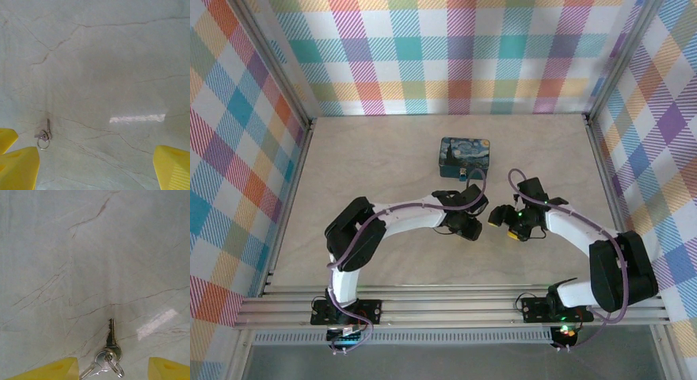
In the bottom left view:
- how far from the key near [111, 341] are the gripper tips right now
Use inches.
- About 1.1 inches.
